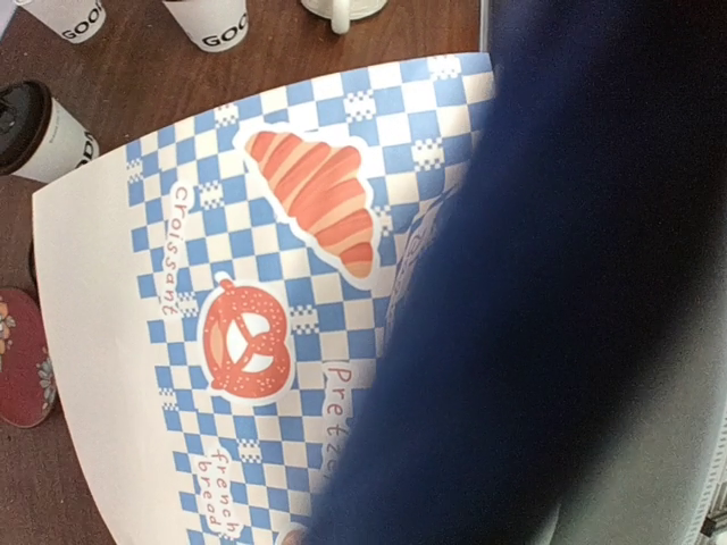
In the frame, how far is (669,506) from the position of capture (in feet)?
1.194

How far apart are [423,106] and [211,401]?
0.506 feet

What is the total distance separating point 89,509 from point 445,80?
517 mm

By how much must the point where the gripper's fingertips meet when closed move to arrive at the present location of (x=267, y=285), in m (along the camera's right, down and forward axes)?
(-0.044, -0.052, 0.056)

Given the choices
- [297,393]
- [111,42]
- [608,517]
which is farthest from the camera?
[608,517]

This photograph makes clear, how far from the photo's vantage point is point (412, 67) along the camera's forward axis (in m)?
0.129

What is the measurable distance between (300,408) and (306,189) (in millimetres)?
87

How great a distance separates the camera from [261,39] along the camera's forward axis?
1.113 ft

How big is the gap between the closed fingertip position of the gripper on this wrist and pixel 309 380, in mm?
63

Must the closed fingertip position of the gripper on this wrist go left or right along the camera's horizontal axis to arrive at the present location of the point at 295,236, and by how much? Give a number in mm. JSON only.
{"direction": "left", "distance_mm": 31}

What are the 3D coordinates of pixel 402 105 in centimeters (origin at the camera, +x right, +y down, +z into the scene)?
(1.1, -6.6, 13.1)

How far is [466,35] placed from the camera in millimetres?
360

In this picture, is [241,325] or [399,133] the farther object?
[241,325]

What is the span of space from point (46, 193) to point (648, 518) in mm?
716

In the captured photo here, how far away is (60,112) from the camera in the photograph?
235mm

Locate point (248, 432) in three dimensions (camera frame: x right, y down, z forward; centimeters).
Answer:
(-5.6, 6.6, 15.6)

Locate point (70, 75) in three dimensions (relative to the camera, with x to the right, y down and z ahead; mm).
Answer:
(-369, -254, 316)

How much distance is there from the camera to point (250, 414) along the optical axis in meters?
0.155

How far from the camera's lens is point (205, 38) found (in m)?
0.302

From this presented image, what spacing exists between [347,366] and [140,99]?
0.379 m

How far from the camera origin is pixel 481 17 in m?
0.364

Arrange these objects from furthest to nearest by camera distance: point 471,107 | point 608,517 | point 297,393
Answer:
point 608,517
point 297,393
point 471,107

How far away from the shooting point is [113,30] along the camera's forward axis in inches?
12.70

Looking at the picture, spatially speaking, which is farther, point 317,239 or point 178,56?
point 178,56

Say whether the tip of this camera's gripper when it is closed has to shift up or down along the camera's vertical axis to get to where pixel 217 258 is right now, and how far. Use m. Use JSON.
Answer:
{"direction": "up", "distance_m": 0.064}

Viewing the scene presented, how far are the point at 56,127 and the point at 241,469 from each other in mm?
315
